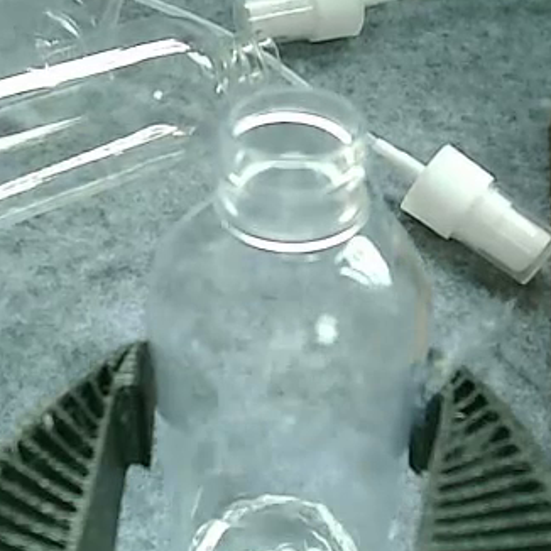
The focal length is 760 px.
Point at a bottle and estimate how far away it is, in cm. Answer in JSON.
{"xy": [288, 306], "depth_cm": 10.4}
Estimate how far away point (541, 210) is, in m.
0.24
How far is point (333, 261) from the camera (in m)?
0.10
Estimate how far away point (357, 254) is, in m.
0.11
